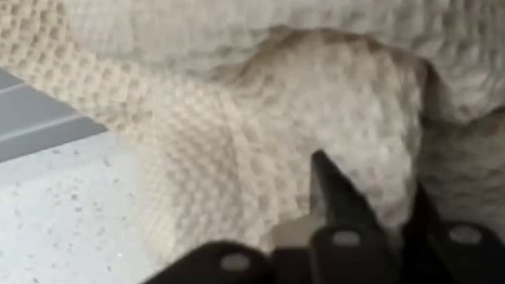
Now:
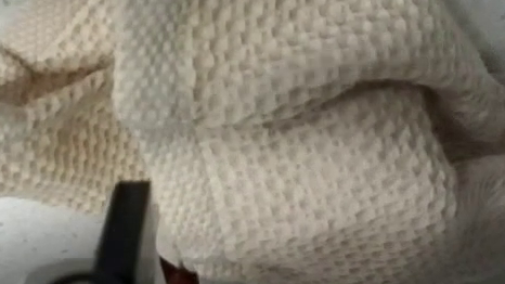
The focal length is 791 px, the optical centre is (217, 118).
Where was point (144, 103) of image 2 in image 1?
moved
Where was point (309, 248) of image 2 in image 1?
moved
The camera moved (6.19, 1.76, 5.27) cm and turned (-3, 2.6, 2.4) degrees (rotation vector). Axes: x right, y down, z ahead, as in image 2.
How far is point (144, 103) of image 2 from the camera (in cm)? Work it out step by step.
Same point in image 1: it moved, so can't triangulate
Depth ≈ 20.5 cm
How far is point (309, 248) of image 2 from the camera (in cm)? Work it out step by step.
Same point in image 1: it moved, so can't triangulate
Depth ≈ 23.4 cm
